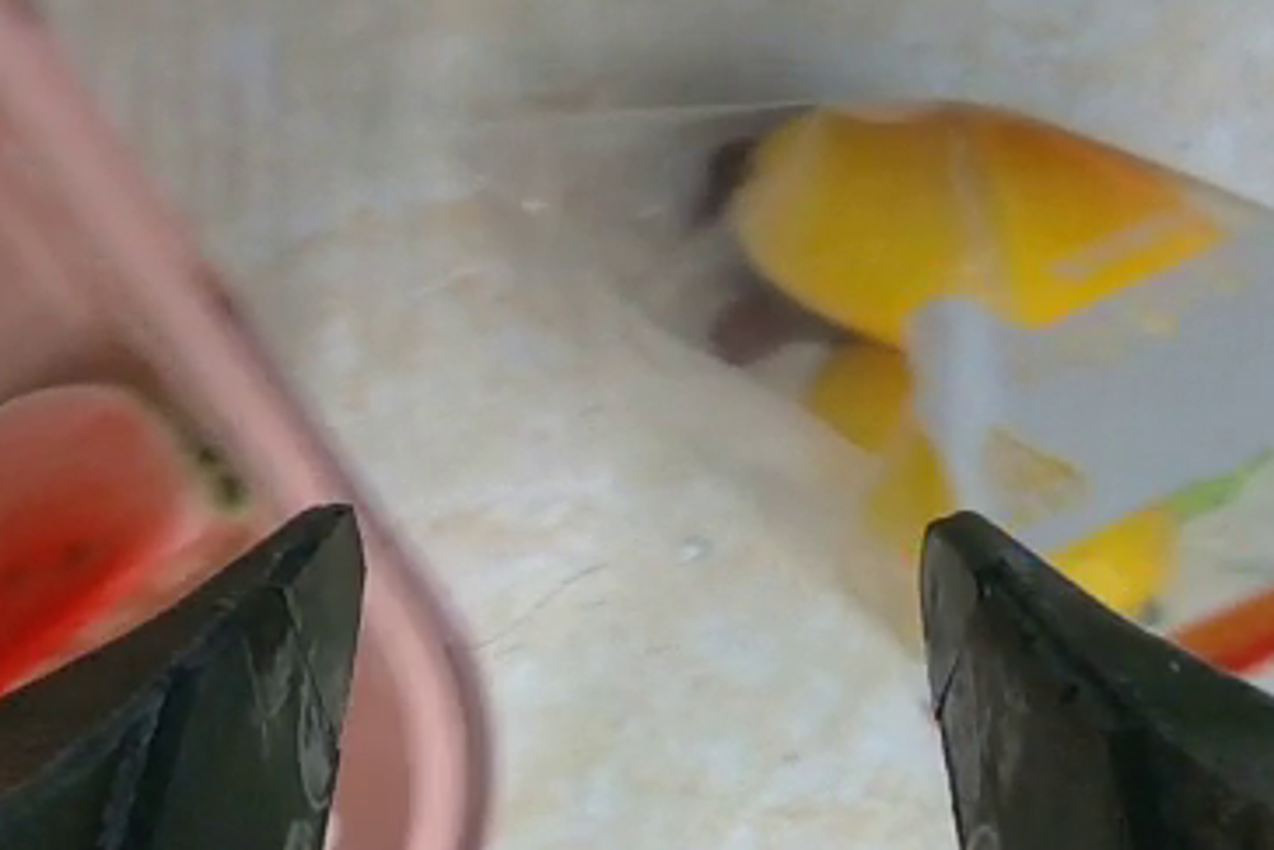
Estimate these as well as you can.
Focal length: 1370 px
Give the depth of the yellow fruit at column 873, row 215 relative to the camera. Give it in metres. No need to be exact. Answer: 0.32 m
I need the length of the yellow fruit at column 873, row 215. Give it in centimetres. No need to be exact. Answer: 11 cm
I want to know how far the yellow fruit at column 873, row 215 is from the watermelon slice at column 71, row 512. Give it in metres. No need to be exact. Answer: 0.19 m
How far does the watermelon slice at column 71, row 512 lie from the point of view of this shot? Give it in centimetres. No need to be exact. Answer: 30 cm
